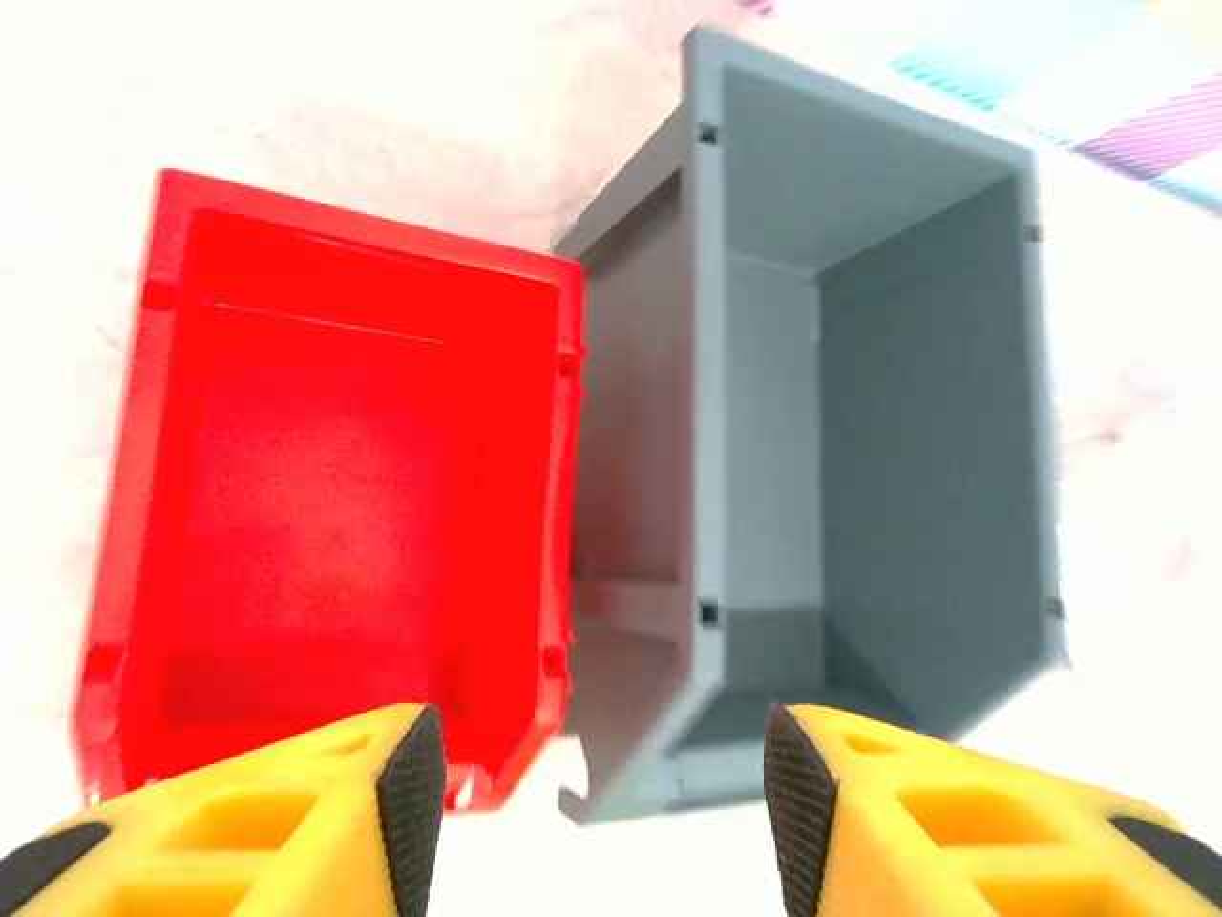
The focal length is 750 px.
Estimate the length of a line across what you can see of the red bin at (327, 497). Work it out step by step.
Physical span ≈ 12.0 cm
Opposite edges: (111, 481), (567, 552)
Span in pixels = √((567 − 111)² + (552 − 481)²) = 461 px
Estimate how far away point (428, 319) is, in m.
0.271
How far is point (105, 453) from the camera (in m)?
0.245
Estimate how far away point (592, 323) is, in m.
0.296
